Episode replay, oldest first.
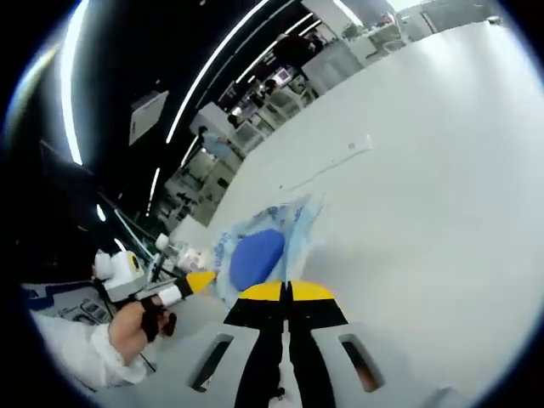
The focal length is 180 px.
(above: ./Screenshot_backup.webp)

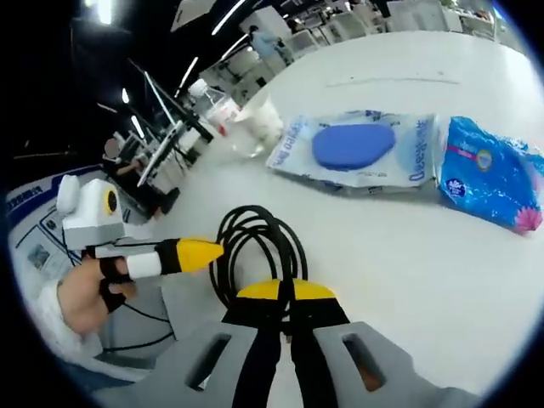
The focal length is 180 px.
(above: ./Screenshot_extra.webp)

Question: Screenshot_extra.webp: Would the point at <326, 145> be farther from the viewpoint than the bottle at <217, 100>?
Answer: no

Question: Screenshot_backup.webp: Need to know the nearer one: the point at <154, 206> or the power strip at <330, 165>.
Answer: the power strip at <330, 165>

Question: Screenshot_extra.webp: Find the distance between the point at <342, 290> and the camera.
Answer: 4.9in

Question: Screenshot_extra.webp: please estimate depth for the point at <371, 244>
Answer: 5.2in

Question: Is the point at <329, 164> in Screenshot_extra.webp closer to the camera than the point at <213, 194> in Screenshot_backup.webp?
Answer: yes

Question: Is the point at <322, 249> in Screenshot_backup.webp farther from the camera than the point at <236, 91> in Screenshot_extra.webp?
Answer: no

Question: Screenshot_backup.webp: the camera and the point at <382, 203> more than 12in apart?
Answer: no

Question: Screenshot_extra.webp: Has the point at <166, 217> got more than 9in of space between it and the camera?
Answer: yes

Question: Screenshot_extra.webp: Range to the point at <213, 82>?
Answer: 155.3in

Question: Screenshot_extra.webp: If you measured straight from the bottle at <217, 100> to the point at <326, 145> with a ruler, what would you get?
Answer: 7.8in

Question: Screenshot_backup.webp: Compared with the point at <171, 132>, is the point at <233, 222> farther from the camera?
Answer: no

